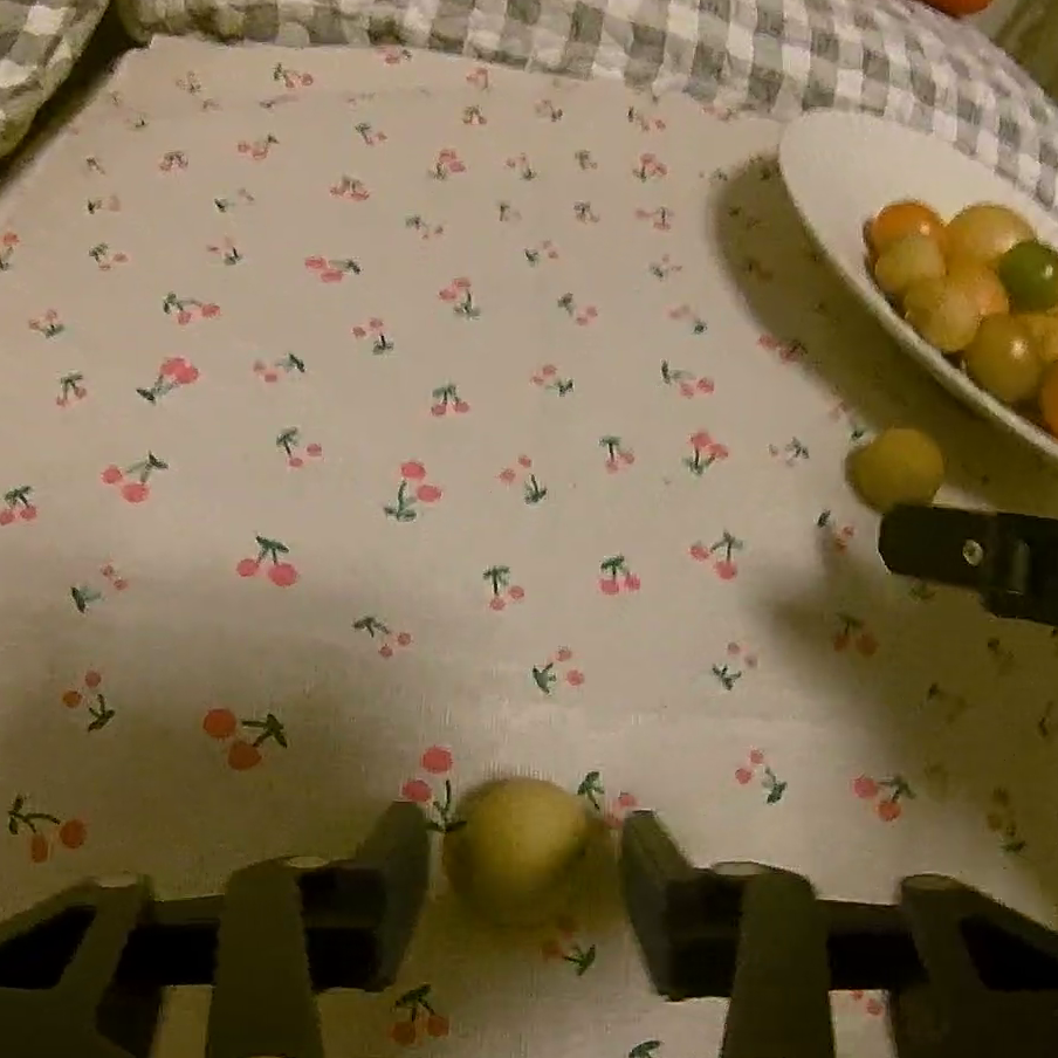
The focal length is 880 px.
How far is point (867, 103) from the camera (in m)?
0.359
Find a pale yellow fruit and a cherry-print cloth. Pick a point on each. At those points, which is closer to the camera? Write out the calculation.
Pale yellow fruit: at (524, 831), depth ≈ 15.3 cm
Cherry-print cloth: at (349, 435), depth ≈ 22.2 cm
Depths: 15.3 < 22.2
Closer: pale yellow fruit
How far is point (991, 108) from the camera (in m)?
0.370
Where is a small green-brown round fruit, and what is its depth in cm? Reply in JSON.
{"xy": [901, 467], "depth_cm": 24.1}
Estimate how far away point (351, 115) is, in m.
0.296
